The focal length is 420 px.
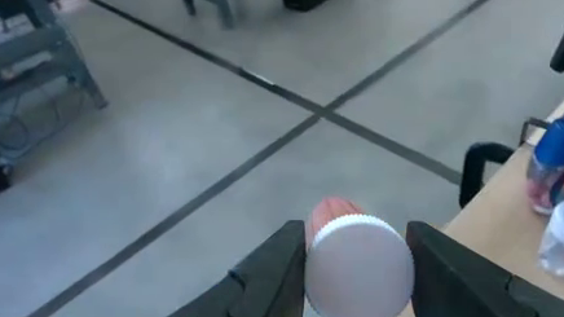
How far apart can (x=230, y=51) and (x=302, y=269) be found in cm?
323.8

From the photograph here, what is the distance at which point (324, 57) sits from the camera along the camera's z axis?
285.2 centimetres

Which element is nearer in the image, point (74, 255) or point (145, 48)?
point (74, 255)

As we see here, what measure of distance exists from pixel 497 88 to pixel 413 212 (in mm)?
1023

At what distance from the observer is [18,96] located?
303.5cm

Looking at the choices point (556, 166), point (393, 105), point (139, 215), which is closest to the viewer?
point (556, 166)

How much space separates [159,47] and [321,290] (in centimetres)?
367.0

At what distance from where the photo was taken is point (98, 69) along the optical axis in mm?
3421

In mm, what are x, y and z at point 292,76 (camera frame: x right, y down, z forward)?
(79, -526, 2741)

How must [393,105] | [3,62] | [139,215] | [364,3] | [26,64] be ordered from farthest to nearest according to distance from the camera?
[364,3] → [26,64] → [3,62] → [393,105] → [139,215]

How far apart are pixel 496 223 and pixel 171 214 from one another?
1.769 meters

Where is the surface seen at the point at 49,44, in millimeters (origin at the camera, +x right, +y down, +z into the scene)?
(-1399, -689, 2703)

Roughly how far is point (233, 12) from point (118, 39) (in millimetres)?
1033

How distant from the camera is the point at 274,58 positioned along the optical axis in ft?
9.765

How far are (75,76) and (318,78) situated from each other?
1610 mm

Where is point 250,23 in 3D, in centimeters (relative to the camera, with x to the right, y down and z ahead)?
(-24.8, -109.7, 349.5)

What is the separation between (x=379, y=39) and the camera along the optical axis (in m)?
2.884

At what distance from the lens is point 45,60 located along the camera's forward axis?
295.8cm

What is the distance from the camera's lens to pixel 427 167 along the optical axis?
185.1cm

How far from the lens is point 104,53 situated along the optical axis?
142.95 inches

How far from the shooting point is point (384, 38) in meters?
2.887

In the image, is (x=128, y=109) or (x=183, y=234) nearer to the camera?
(x=183, y=234)

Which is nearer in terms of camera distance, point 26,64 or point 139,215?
point 139,215
